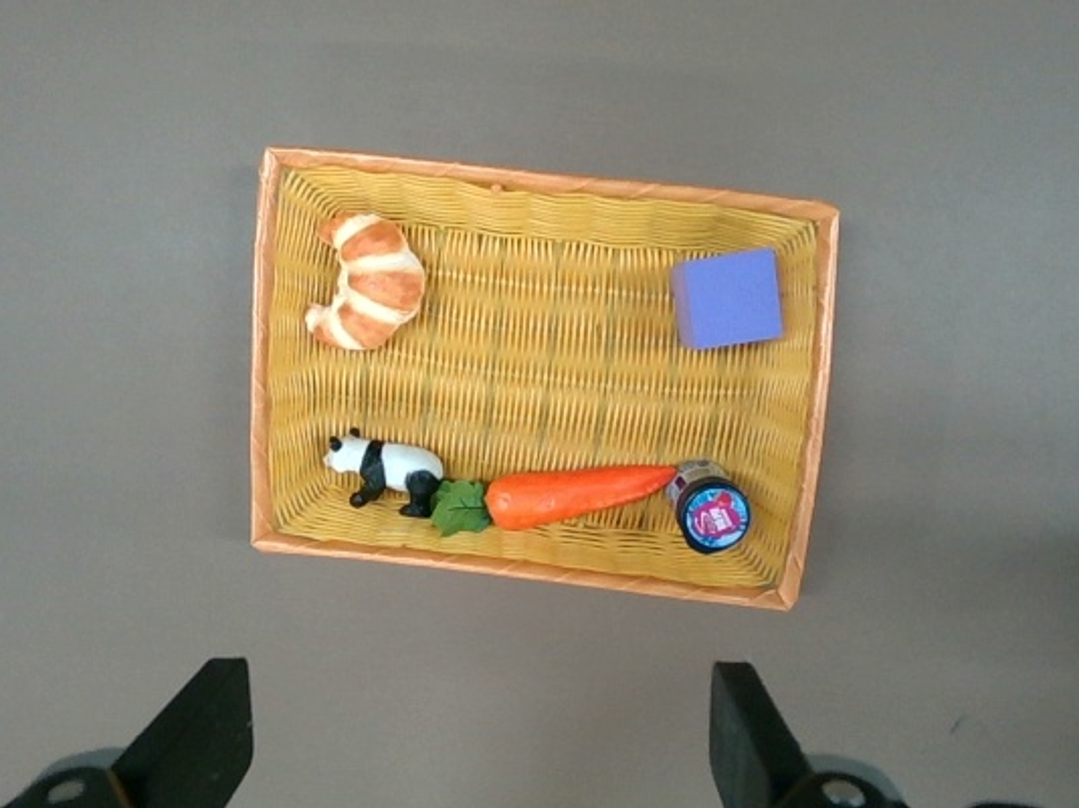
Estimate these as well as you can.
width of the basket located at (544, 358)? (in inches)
11.1 inches
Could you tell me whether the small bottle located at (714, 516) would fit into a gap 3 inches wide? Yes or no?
Yes.
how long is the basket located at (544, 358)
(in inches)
It's about 15.7 inches long.
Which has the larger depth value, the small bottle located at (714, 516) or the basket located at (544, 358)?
My answer is the basket.
